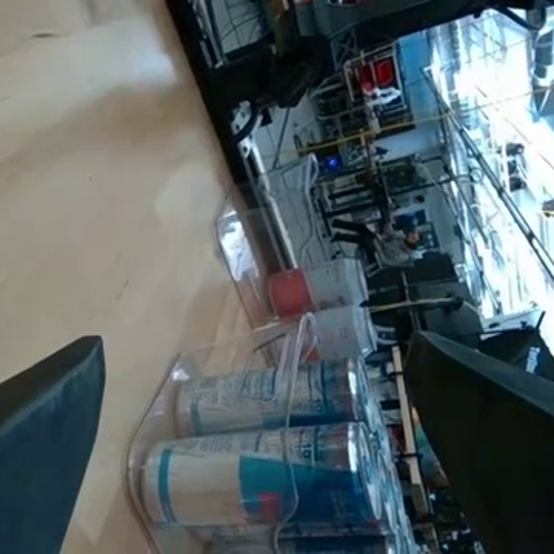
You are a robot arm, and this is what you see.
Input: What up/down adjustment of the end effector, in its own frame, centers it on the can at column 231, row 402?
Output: down 146 mm
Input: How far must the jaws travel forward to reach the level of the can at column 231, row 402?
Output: 193 mm
